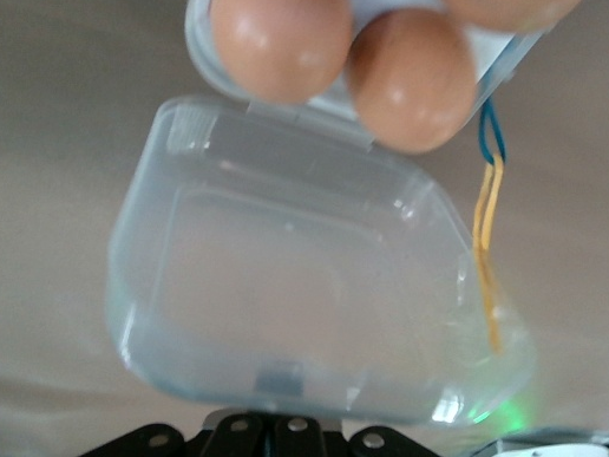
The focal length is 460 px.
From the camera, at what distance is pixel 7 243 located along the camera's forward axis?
0.907 ft

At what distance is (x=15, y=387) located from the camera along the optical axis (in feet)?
1.497

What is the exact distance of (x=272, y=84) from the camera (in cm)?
12.1

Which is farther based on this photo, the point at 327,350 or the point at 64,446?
the point at 64,446

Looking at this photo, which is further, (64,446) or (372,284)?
(64,446)

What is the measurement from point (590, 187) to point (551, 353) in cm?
24.0

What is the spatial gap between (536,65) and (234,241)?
0.145 metres

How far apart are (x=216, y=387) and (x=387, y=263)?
0.378 feet

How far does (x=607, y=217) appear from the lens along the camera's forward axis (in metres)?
0.270

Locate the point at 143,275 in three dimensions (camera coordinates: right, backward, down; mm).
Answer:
(-57, -162, 17)

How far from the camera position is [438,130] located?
13.6 centimetres

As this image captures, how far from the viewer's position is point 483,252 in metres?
0.275

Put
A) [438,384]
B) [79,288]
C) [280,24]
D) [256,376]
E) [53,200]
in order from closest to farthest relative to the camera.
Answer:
1. [280,24]
2. [256,376]
3. [438,384]
4. [53,200]
5. [79,288]

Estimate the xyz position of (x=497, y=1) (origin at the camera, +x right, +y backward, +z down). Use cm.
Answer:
(4.5, -10.5, -5.3)

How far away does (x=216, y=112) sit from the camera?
187 millimetres

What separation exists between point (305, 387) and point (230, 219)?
8.0cm

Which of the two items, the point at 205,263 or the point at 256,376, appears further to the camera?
the point at 205,263

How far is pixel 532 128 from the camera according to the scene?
0.214m

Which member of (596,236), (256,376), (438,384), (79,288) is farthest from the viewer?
(79,288)

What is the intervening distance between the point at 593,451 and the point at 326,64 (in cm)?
78.8

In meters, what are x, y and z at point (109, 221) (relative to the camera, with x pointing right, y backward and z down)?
(-0.112, -0.262, -0.004)

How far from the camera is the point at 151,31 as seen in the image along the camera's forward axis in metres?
0.175

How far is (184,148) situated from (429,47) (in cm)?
10.8
